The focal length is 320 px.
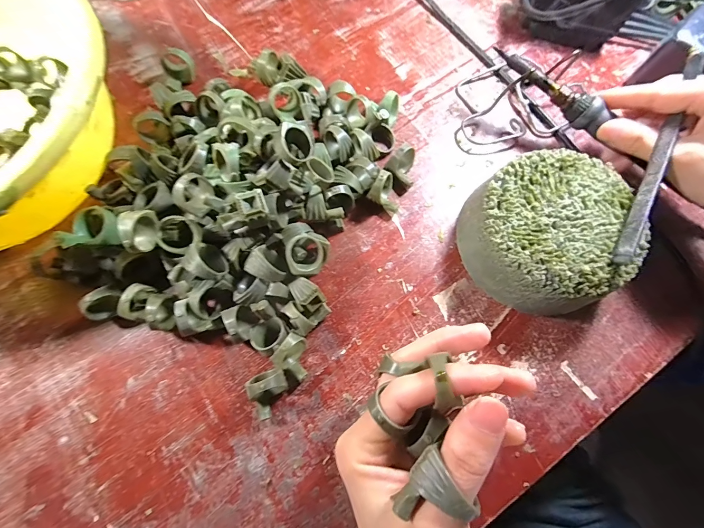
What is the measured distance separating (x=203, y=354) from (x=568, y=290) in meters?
0.23

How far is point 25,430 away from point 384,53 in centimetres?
38.4

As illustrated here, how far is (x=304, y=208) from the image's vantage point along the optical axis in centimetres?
22.3

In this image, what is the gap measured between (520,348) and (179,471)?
0.755 ft

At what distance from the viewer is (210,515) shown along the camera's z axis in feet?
0.61

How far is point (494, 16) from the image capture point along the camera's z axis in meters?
0.31

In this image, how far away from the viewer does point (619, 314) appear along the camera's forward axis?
230 mm

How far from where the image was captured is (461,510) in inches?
4.53

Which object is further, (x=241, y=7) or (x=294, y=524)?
(x=241, y=7)

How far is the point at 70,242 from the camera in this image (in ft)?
0.63

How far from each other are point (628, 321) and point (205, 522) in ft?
1.00

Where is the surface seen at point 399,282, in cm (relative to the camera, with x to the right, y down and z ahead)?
(3.4, 1.3, 23.1)

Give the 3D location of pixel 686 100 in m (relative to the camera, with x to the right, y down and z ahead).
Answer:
(0.203, -0.099, 0.195)

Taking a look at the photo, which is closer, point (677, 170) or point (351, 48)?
point (677, 170)

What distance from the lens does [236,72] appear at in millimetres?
280

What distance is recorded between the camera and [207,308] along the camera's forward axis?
220 millimetres

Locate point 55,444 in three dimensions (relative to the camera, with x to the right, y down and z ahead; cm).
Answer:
(-17.9, 10.9, 19.4)

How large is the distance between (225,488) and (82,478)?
84 mm

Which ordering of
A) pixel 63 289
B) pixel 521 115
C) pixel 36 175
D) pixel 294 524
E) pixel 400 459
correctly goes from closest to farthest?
pixel 400 459
pixel 36 175
pixel 294 524
pixel 63 289
pixel 521 115

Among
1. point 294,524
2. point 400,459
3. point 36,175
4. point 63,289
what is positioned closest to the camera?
point 400,459

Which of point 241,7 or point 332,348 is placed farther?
point 241,7

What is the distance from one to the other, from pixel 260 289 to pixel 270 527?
5.42 inches

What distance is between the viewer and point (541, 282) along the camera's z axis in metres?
0.19
